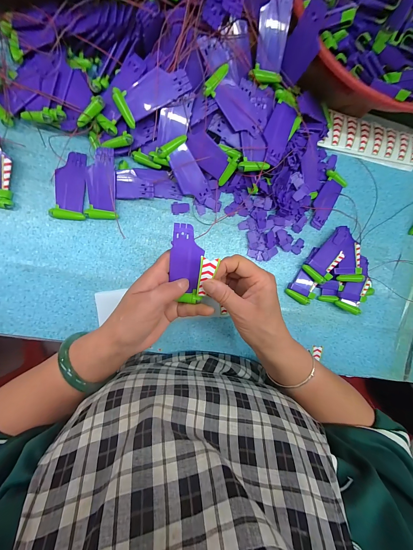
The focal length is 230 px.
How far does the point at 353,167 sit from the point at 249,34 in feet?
0.812

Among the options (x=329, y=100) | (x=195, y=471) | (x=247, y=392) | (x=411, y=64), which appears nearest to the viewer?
(x=195, y=471)

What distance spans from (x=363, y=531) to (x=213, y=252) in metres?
0.311

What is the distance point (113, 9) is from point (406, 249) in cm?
54.1

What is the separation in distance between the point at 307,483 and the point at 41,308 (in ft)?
1.170

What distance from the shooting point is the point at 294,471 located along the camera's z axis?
18.9cm

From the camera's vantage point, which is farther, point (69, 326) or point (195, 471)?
point (69, 326)

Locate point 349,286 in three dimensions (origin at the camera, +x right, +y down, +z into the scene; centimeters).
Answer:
(23.4, 2.0, 37.3)

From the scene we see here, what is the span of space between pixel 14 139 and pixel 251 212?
333 mm

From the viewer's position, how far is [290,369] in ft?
0.839

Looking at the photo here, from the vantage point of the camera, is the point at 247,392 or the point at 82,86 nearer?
the point at 247,392

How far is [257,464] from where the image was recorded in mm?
193

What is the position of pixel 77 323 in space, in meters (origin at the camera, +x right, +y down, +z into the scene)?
(-0.182, 0.068, 0.322)

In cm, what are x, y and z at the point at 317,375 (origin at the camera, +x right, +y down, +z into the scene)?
(14.7, 13.3, 30.2)

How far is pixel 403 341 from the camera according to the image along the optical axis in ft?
1.355

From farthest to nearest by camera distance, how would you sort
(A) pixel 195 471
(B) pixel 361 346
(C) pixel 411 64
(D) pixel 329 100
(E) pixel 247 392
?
(B) pixel 361 346 → (D) pixel 329 100 → (C) pixel 411 64 → (E) pixel 247 392 → (A) pixel 195 471

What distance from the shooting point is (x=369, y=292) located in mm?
377

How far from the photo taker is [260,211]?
1.139 ft

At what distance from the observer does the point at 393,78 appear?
11.10 inches

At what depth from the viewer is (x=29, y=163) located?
0.304 m

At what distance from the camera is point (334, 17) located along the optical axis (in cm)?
26.2

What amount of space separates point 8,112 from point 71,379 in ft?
1.075

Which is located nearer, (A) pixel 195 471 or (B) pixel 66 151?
(A) pixel 195 471
